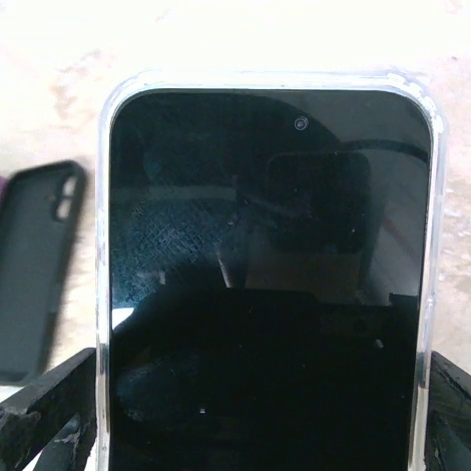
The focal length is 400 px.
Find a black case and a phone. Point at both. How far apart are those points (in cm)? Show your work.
Black case: pixel (7, 333), depth ≈ 24.7 cm
Phone: pixel (270, 210), depth ≈ 8.2 cm
Difference in the image plane ≈ 17.2 cm
Depth difference = 24.7 − 8.2 = 16.5 cm
Total distance = √(difference in the image plane² + depth difference²) = √(17.2² + 16.5²) = 23.8 cm
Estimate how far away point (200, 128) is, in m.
0.083
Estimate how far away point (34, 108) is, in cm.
33.5
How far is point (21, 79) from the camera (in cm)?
35.9
